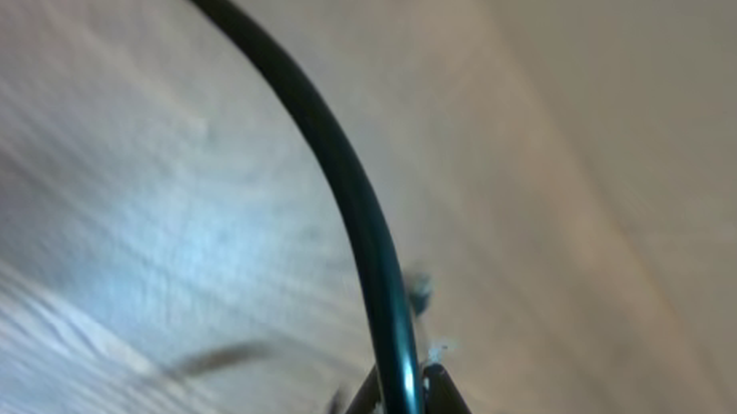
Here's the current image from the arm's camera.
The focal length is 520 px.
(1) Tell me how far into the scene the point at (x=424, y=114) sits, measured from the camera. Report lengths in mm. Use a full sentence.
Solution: The distance between the lens and the point at (x=424, y=114) is 394 mm.
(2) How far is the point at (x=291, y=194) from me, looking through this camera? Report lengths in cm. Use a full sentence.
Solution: The range from the camera to the point at (x=291, y=194) is 34.1 cm.
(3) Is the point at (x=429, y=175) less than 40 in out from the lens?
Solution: yes
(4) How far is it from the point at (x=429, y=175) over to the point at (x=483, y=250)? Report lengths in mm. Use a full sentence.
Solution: As the crow flies, the point at (x=429, y=175) to the point at (x=483, y=250) is 86 mm.
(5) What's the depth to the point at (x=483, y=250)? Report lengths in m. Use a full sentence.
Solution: Relative to the camera, the point at (x=483, y=250) sits at a depth of 0.434 m.
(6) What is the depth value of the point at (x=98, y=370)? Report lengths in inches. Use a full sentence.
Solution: In this image, the depth of the point at (x=98, y=370) is roughly 11.4 in.
